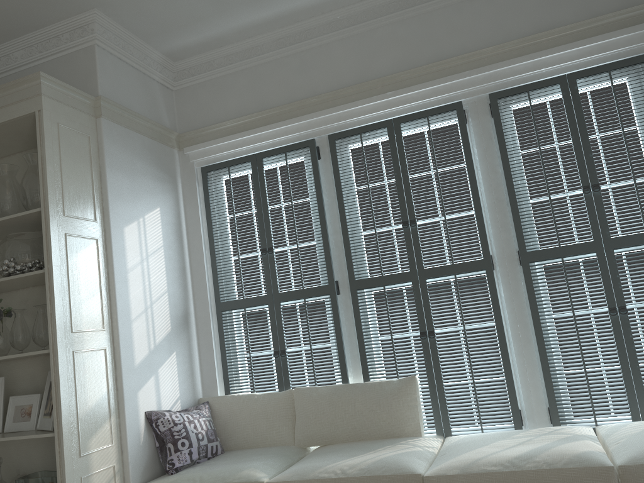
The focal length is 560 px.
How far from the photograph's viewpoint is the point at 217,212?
3930 millimetres

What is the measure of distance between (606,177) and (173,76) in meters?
2.96

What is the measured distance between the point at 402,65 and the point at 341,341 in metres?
1.78

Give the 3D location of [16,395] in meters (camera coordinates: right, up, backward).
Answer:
(-1.79, -0.90, -3.27)

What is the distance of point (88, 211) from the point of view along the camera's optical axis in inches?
122

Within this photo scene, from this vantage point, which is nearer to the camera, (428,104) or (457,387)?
(457,387)

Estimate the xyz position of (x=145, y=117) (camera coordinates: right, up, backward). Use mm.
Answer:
(-1146, 803, -3624)

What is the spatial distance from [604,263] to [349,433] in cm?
170

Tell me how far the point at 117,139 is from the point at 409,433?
244 cm

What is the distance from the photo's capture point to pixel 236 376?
3.69 m

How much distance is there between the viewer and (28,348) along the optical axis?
327cm

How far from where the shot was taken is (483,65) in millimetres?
3351

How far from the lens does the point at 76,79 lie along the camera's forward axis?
3.38 metres

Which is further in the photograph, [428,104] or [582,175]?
[428,104]

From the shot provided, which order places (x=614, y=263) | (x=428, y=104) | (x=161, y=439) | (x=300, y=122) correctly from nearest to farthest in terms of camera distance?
(x=614, y=263) → (x=161, y=439) → (x=428, y=104) → (x=300, y=122)

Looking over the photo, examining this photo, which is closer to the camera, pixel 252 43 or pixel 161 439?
pixel 161 439

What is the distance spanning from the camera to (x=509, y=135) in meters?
3.31

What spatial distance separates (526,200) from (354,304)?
3.88 ft

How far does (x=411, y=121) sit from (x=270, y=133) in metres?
0.97

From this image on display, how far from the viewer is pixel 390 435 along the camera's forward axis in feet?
10.3

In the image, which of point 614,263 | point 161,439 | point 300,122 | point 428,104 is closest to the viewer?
point 614,263

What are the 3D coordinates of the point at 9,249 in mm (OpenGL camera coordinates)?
(-1666, -42, -2975)

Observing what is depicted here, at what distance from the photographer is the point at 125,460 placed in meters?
2.99
